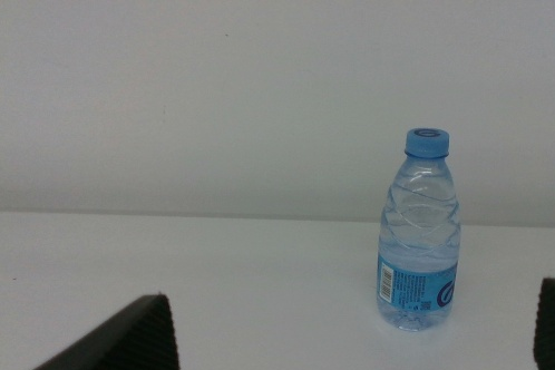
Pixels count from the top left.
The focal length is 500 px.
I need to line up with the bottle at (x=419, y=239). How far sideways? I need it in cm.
right: 5.4 cm
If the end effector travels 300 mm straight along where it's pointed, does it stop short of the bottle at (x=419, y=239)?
no
